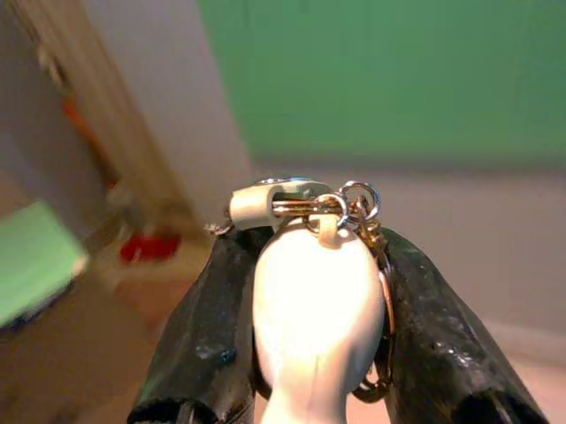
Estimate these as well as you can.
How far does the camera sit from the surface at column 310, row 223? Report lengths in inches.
3.0 inches
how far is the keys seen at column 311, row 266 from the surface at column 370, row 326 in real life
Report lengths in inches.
0.6 inches
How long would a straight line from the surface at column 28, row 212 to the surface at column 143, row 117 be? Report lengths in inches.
14.1 inches
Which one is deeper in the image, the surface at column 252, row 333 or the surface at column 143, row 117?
The surface at column 143, row 117
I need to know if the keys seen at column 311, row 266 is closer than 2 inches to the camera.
Nope
